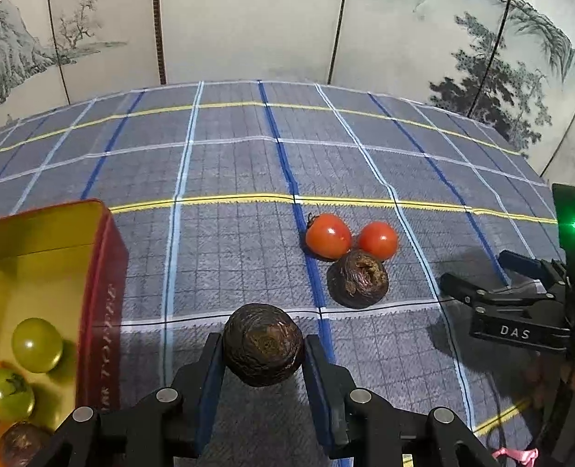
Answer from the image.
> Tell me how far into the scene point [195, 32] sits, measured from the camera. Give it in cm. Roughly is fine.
60 cm
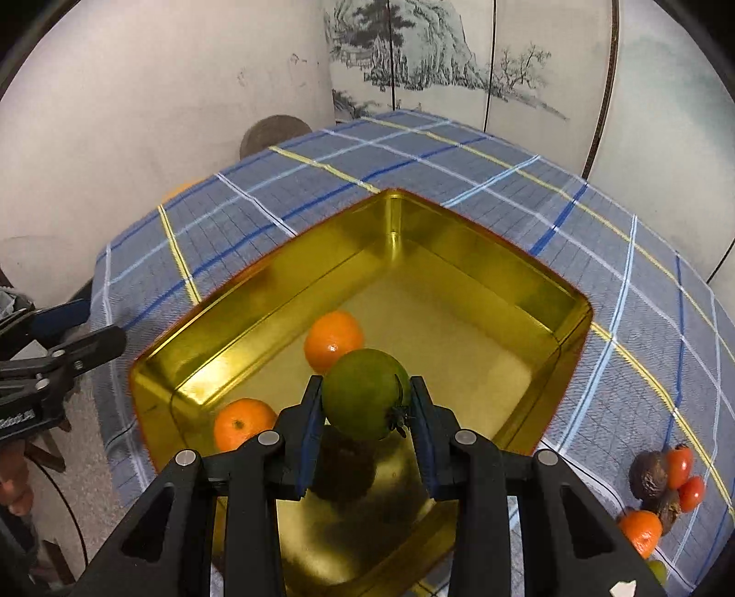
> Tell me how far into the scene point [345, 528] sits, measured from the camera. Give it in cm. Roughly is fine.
11 cm
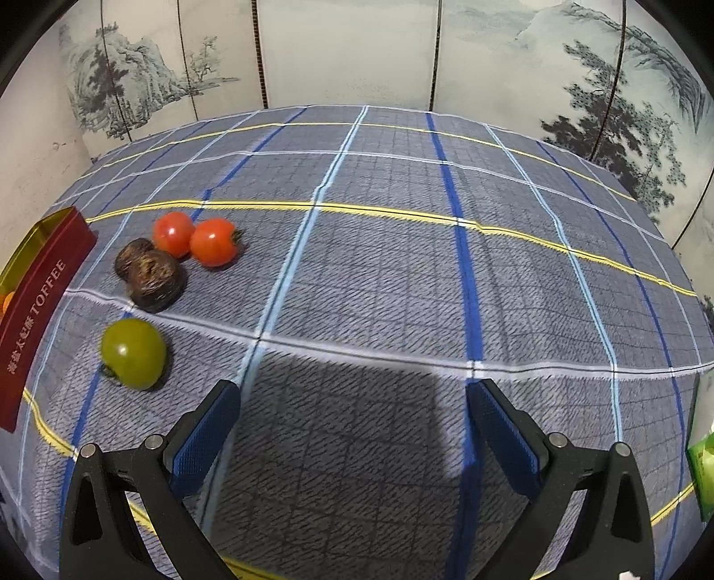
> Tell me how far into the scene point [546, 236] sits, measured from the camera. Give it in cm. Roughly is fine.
18 cm
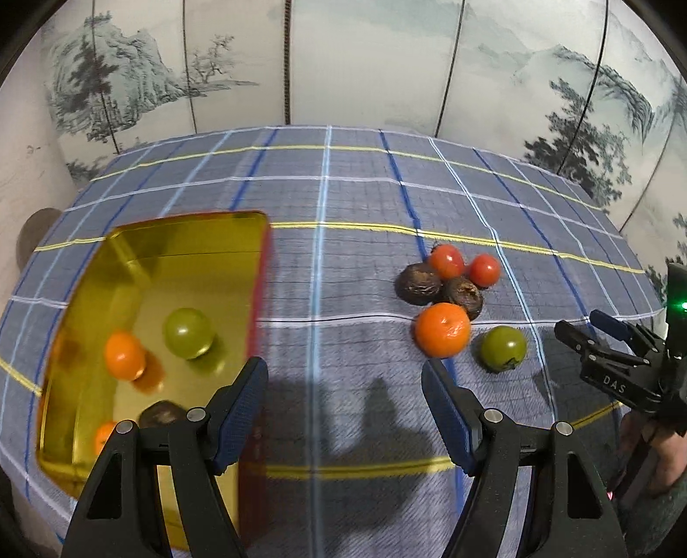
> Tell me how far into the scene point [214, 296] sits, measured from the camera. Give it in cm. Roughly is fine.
20 cm
